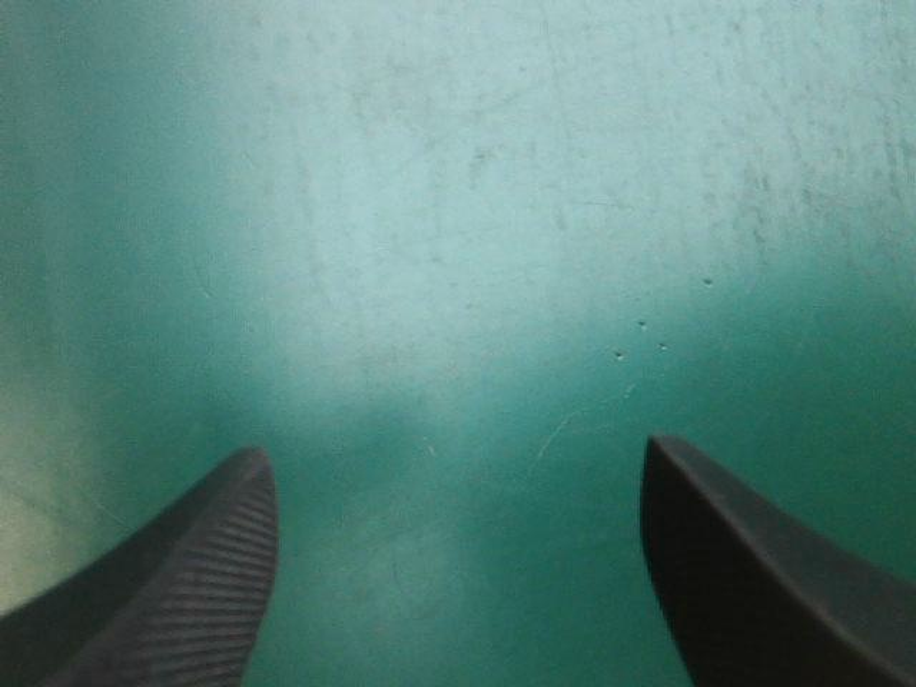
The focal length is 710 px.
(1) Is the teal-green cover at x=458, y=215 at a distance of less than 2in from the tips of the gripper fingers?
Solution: No
